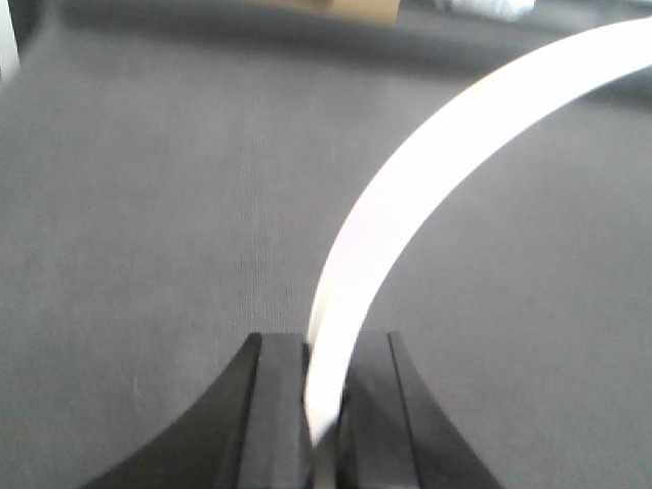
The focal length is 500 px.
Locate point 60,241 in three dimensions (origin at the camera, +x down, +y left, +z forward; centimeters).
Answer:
(-0.3, 24.6, 46.8)

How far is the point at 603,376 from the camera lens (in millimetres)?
488

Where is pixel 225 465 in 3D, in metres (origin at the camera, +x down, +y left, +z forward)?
(0.032, 0.014, 0.074)

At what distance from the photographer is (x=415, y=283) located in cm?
52.3

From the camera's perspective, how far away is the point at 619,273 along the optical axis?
611 mm

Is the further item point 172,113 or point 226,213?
point 172,113

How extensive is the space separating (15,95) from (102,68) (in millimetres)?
127

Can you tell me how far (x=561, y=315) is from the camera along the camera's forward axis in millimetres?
538

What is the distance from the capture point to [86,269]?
0.45 meters

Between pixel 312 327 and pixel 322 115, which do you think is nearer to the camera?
pixel 312 327

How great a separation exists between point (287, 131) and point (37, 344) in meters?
0.41

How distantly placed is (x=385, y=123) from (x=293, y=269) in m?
0.35

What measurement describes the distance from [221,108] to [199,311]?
1.163ft

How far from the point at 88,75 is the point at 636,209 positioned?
30.91 inches

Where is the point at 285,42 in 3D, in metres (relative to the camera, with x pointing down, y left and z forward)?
(-0.337, 0.067, 0.833)

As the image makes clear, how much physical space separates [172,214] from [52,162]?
151 mm

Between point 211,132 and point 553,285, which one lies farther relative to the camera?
point 211,132

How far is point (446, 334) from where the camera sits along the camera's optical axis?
1.586 ft

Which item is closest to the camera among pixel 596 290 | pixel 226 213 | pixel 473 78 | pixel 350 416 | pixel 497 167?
pixel 350 416

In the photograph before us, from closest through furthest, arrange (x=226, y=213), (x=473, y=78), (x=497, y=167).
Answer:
(x=226, y=213)
(x=497, y=167)
(x=473, y=78)

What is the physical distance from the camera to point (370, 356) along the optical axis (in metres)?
0.10

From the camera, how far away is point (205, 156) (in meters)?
0.61

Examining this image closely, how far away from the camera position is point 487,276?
55.6cm
